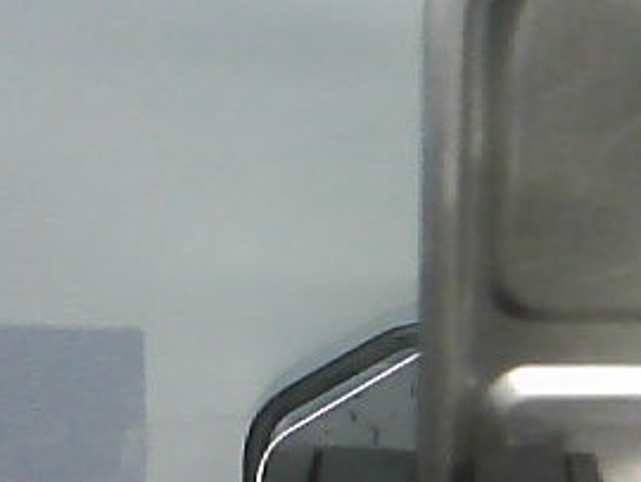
> What's the camera depth reading for point (x=601, y=257) (cm)? Number only.
12.8
> Depth to point (x=264, y=229), please. (Unit: cm) Number only.
99.5
> How far away does point (x=302, y=153) sit from the point where this was shot (cm)? Number only.
99.2
> Give the 3D distance separating point (x=302, y=153) and point (x=601, y=257). (Unit: cm) Number only.
86.8
> How far back from the lens is point (x=340, y=278) (cm)? Number only.
104.9
> does point (x=84, y=295) sit further than 60 centimeters away from the lens
Yes or no?
yes
> I need the actual distance from point (x=60, y=295) to point (x=340, y=278), not the on-screen one. (Unit: cm) Number only.
23.9
